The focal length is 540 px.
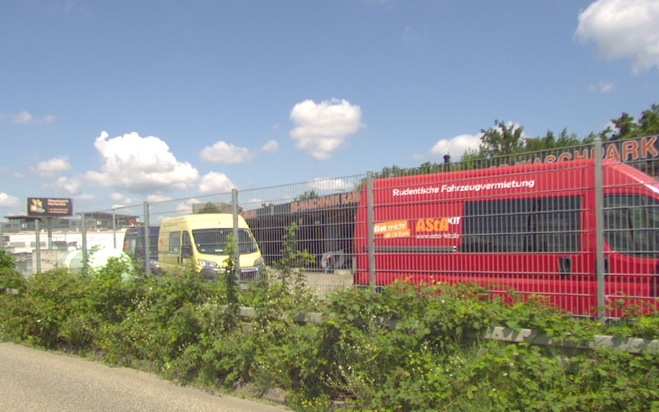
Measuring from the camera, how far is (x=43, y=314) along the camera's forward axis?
802 centimetres

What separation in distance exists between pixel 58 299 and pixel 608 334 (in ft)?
25.1

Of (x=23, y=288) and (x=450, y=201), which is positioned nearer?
(x=450, y=201)

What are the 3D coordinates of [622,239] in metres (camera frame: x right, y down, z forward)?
(2.64, 0.32, 5.25)

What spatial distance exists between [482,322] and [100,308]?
5433 millimetres

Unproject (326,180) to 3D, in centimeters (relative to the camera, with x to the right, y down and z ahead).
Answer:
(-6, -33, 742)

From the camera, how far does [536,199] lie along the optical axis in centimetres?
572

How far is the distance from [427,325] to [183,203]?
18.8 feet

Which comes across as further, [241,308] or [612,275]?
[241,308]

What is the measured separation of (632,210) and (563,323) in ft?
4.54

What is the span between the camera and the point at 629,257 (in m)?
6.30

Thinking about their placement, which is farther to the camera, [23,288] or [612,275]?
[23,288]

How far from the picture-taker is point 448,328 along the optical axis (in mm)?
4833

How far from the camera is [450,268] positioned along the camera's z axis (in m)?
7.36

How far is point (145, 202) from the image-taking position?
987 centimetres

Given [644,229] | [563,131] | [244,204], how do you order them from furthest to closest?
[563,131]
[244,204]
[644,229]

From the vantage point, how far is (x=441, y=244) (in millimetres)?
7566

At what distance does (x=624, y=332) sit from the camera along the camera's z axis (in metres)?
4.26

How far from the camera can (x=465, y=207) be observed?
608 centimetres

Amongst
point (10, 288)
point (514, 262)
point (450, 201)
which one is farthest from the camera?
point (10, 288)

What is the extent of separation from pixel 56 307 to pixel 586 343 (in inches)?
302

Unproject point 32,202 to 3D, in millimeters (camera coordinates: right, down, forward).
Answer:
(-20135, -287, 34492)

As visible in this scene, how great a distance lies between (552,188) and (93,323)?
21.4 ft
